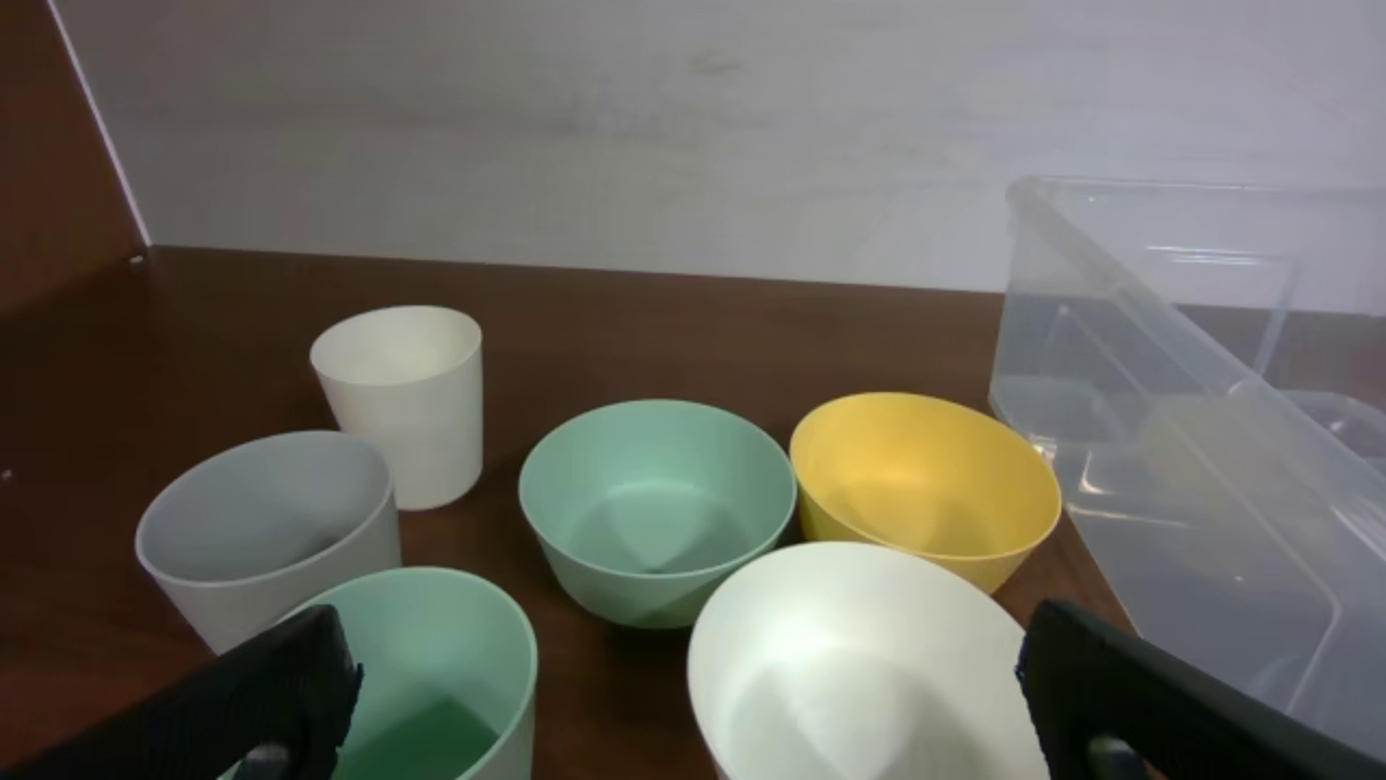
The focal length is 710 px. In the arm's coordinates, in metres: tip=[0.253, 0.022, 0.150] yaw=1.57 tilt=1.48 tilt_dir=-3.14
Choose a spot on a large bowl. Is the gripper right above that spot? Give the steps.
Large bowl: at (657, 479)
Spot straight below the gripper: below the image
Offset right in the image ≈ -0.016 m
Offset up in the image ≈ 0.229 m
Image right, in the arm's axes = (cos(yaw), sin(yaw)) = (cos(1.57), sin(1.57)) = (0.001, 1.000)
Image up, in the arm's axes = (-sin(yaw), cos(yaw)) = (-1.000, 0.001)
Move = offset right × image right + offset up × image up = -0.016 × (0.001, 1.000) + 0.229 × (-1.000, 0.001) = (-0.229, -0.016) m
Target = tip + move = (0.253, 0.022) + (-0.229, -0.016) = (0.024, 0.006) m
Distance to move = √((-0.229)² + (-0.016)²) = 0.230 m
Lined up (within 0.02 m)? 0.230 ≥ 0.02, so no
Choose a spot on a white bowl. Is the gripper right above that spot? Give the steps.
White bowl: at (854, 653)
Spot straight below the gripper: below the image
Offset right in the image ≈ 0.068 m
Offset up in the image ≈ 0.119 m
Image right, in the arm's axes = (cos(yaw), sin(yaw)) = (cos(1.57), sin(1.57)) = (0.001, 1.000)
Image up, in the arm's axes = (-sin(yaw), cos(yaw)) = (-1.000, 0.001)
Move = offset right × image right + offset up × image up = 0.068 × (0.001, 1.000) + 0.119 × (-1.000, 0.001) = (-0.119, 0.068) m
Target = tip + move = (0.253, 0.022) + (-0.119, 0.068) = (0.134, 0.090) m
Distance to move = √((-0.119)² + 0.068²) = 0.137 m
Lined up (within 0.02 m)? 0.137 ≥ 0.02, so no
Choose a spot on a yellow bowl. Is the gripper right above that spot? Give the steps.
Yellow bowl: at (925, 479)
Spot straight below the gripper: below the image
Offset right in the image ≈ 0.127 m
Offset up in the image ≈ 0.231 m
Image right, in the arm's axes = (cos(yaw), sin(yaw)) = (cos(1.57), sin(1.57)) = (0.001, 1.000)
Image up, in the arm's axes = (-sin(yaw), cos(yaw)) = (-1.000, 0.001)
Move = offset right × image right + offset up × image up = 0.127 × (0.001, 1.000) + 0.231 × (-1.000, 0.001) = (-0.231, 0.127) m
Target = tip + move = (0.253, 0.022) + (-0.231, 0.127) = (0.022, 0.149) m
Distance to move = √((-0.231)² + 0.127²) = 0.264 m
Lined up (within 0.02 m)? 0.264 ≥ 0.02, so no
